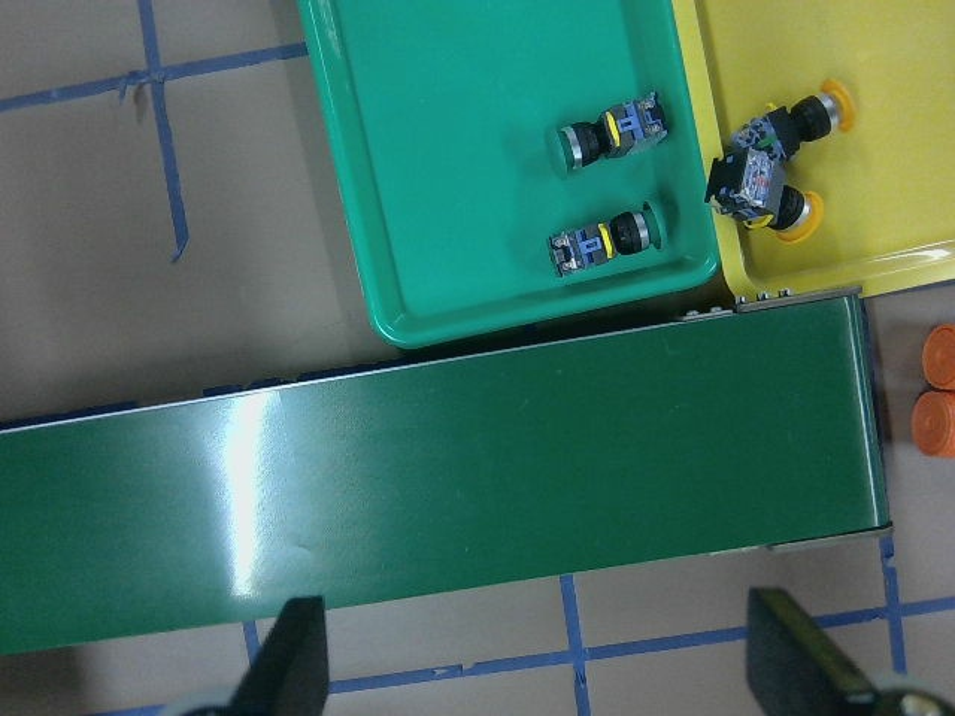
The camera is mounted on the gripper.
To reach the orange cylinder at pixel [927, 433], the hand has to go right.
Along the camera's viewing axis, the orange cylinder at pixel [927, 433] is nineteen inches out.
